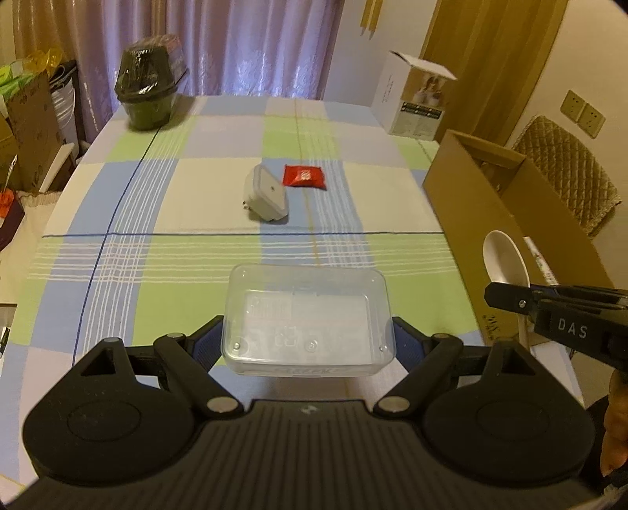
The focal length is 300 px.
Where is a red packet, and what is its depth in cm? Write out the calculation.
Pixel: (304, 176)
Edges: (284, 174), (323, 178)
Size in pixels = √((323 − 284)² + (178 − 174)²) = 39 px
Physical size ≈ 6.3 cm
Distance from the camera = focal length × physical size ÷ size in pixels = 300 × 6.3 ÷ 39 = 48.5 cm
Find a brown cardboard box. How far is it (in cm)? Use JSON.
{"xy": [481, 186], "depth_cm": 34.7}
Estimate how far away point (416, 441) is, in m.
0.047
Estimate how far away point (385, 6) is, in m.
0.727
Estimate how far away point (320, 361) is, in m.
0.123
